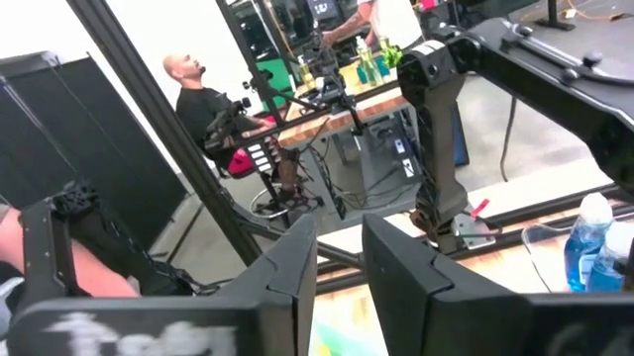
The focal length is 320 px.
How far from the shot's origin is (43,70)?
102.90 inches

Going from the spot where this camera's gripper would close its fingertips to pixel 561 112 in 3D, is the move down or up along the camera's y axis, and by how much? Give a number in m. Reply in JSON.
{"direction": "up", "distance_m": 0.072}

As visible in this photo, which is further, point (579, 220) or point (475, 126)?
point (475, 126)

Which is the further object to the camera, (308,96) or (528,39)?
(308,96)

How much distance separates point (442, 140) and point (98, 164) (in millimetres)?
3114

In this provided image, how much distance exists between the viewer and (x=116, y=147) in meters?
3.032

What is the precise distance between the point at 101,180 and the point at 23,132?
25.24 inches

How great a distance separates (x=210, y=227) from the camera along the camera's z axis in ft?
10.131

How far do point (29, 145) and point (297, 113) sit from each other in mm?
2033

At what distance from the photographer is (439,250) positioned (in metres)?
0.612

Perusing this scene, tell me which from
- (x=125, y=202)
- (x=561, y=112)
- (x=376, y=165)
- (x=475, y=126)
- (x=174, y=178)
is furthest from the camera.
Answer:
(x=174, y=178)

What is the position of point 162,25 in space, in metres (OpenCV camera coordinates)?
(-1.562, -1.538, 3.285)

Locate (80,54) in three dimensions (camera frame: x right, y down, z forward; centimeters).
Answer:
(-233.5, -119.6, 317.8)

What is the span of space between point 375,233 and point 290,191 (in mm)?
2140

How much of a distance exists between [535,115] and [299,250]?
9.583 feet

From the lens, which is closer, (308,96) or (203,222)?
(308,96)

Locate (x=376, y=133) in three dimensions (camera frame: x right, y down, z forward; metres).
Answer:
(0.492, -0.326, 2.572)

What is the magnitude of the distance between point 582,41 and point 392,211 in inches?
114.96

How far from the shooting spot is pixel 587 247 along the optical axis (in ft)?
1.359

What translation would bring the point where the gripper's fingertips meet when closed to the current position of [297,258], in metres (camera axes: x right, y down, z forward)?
(-0.014, 0.000, -0.037)

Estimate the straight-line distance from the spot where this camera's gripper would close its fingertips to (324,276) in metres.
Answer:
0.625

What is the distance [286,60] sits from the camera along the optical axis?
8.099ft

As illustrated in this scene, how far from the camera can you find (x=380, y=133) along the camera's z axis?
2.526 metres

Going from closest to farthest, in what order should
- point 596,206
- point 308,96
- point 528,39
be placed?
point 528,39 → point 596,206 → point 308,96

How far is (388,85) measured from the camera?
1578mm

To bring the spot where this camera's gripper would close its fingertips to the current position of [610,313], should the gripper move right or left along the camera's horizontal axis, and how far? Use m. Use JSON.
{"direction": "right", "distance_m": 0.021}

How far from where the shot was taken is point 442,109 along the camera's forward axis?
0.425m
